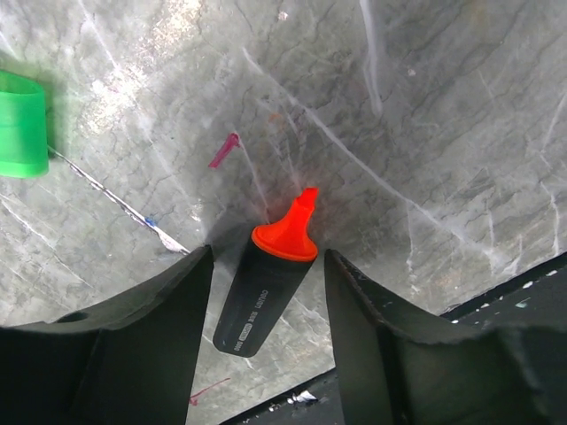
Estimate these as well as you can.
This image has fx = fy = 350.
The camera depth at point column 465, row 296 is 16.3 centimeters.
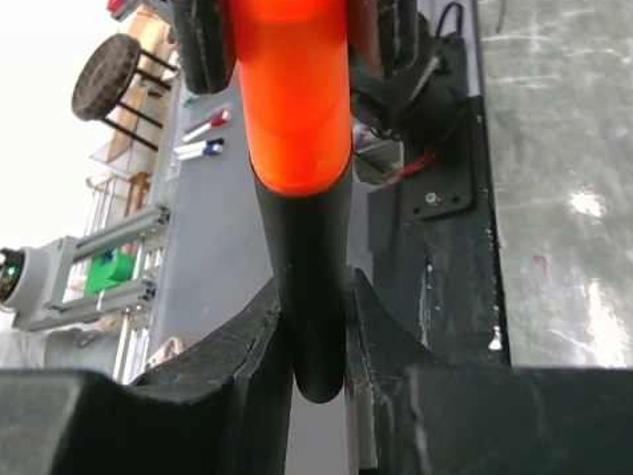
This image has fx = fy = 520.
The camera depth at point column 7, row 105 is 212.8 centimeters.
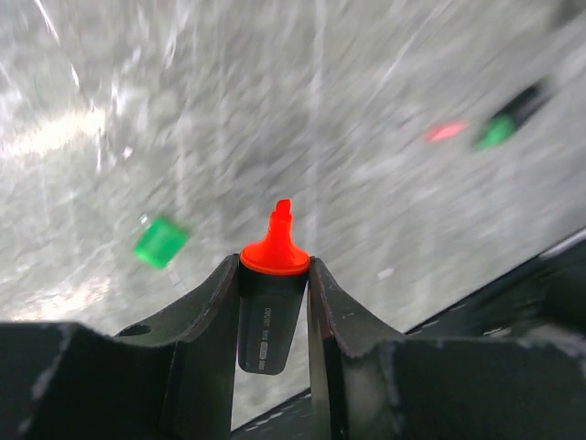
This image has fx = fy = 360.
The camera depth at point column 294, row 32 is 27.0 centimeters.
